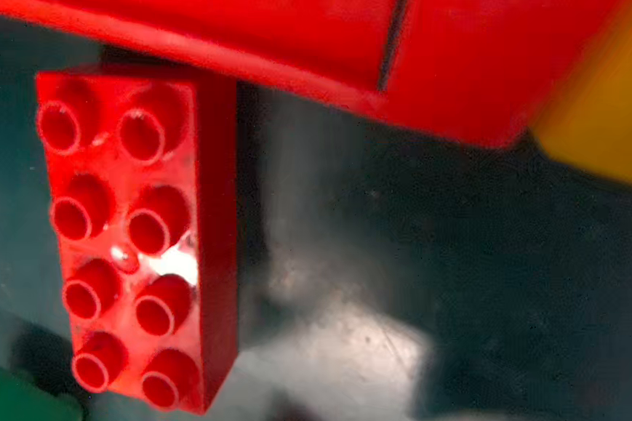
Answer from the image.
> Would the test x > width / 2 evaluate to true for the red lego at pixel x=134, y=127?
no
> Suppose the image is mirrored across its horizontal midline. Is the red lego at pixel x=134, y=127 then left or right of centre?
left
